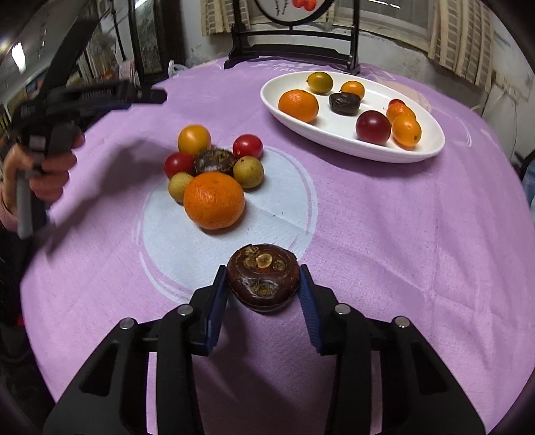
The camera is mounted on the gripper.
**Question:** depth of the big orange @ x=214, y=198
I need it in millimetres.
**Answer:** 130 millimetres

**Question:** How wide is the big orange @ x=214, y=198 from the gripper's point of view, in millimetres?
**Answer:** 43 millimetres

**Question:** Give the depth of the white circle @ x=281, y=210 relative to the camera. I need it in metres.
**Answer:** 0.157 metres

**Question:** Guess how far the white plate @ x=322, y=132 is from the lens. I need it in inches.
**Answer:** 6.3 inches

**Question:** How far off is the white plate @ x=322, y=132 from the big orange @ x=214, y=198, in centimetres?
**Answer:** 10.6 centimetres

